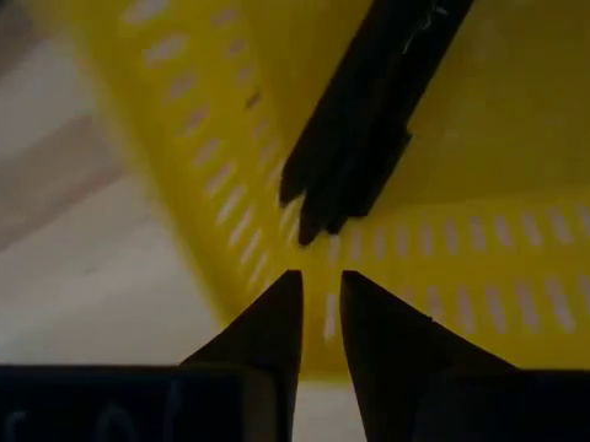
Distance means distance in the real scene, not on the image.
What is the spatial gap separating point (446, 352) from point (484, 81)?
77 millimetres

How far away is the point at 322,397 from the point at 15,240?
150 millimetres

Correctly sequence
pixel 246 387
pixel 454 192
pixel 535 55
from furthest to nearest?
pixel 454 192 → pixel 535 55 → pixel 246 387

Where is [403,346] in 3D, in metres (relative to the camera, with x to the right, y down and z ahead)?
(0.018, 0.021, 0.066)

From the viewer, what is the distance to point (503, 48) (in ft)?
0.33

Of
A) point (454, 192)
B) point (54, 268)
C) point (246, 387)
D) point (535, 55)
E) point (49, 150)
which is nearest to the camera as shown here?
point (246, 387)

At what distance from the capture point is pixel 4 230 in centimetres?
16.9

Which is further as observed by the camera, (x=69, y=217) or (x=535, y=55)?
(x=69, y=217)

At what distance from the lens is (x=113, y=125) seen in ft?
0.45

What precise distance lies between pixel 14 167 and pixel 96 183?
36 millimetres

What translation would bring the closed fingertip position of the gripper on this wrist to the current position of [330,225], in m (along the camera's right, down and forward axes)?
(0.002, -0.019, 0.020)

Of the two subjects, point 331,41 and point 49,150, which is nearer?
point 331,41

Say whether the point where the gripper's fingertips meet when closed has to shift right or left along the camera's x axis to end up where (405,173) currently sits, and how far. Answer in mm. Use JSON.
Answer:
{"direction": "right", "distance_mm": 24}

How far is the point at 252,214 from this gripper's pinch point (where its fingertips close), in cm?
3.4

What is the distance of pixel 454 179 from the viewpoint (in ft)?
0.39

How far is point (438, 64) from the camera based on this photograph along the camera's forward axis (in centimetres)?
10.4

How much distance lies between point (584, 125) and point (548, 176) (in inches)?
0.60

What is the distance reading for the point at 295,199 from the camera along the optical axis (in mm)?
126

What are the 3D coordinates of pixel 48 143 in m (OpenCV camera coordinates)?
(-0.091, -0.029, 0.145)

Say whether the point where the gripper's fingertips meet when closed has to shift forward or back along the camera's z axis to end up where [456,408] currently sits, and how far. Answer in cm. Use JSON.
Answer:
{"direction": "back", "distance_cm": 6.1}

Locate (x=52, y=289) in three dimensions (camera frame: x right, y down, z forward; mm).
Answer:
(-111, 31, 179)

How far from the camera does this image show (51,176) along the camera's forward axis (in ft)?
0.50

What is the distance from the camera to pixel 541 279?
125 mm

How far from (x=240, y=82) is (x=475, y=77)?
0.07 meters

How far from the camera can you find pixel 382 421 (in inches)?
2.95

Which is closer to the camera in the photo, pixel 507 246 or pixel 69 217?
pixel 507 246

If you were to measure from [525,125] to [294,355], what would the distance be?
0.287ft
